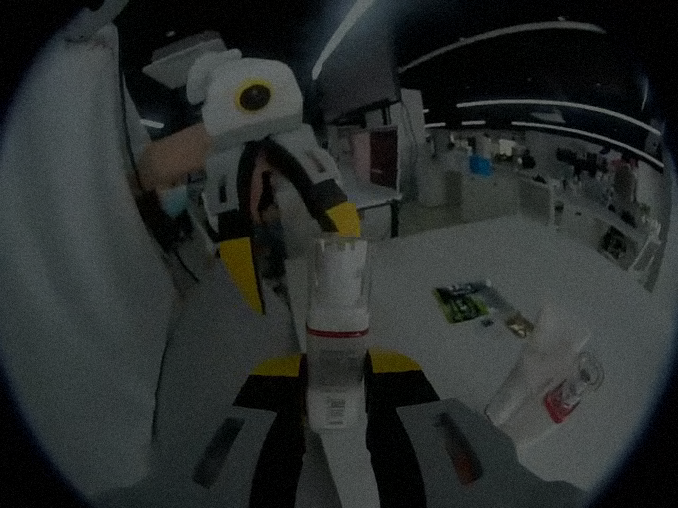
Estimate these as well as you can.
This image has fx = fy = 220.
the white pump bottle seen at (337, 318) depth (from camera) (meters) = 0.089
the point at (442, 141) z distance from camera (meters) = 4.395
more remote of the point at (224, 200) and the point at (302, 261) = point at (302, 261)
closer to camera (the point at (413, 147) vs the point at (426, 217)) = point at (426, 217)
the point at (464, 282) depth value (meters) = 0.462
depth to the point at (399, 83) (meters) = 0.431
